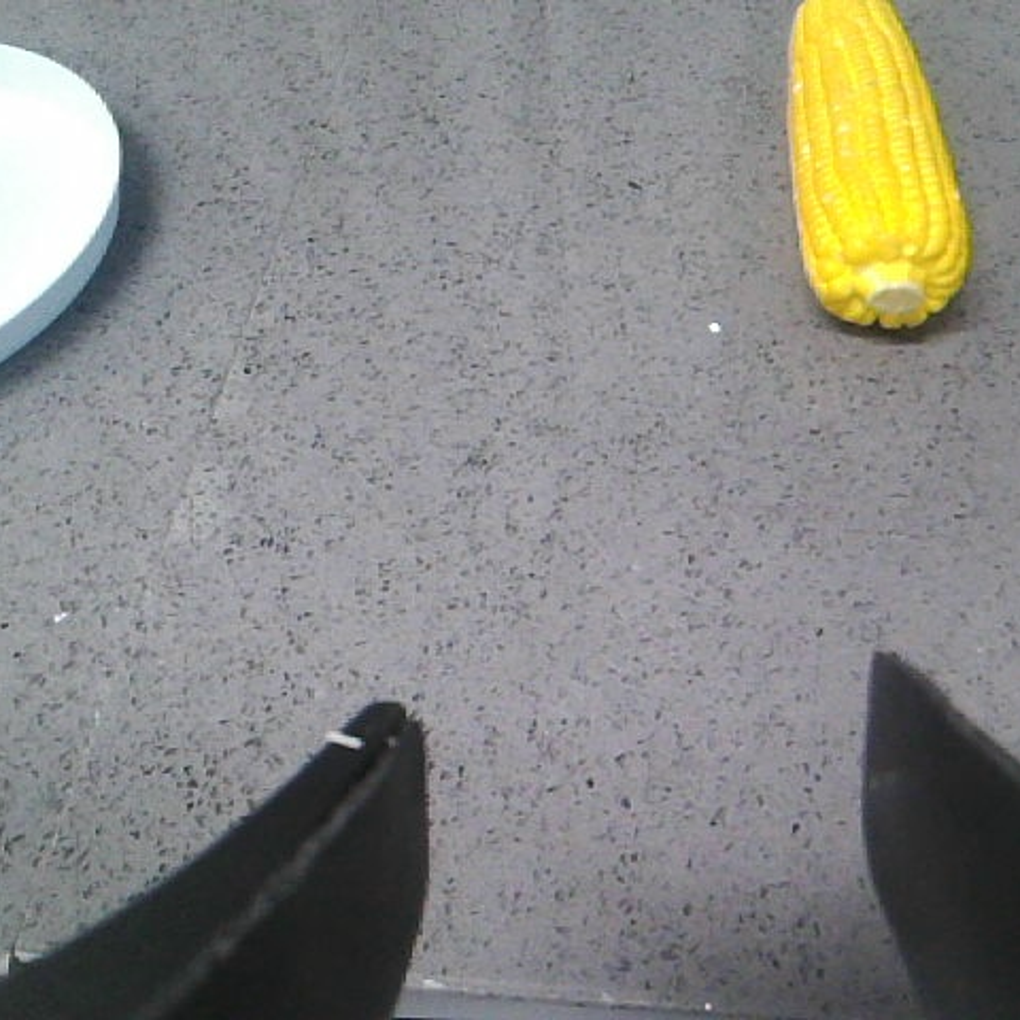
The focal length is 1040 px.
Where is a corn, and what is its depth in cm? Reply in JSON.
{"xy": [876, 185], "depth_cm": 32.4}
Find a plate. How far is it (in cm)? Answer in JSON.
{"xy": [39, 160], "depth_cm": 38.2}
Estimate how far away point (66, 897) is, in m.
0.25
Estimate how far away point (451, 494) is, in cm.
31.1
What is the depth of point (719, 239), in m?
0.37
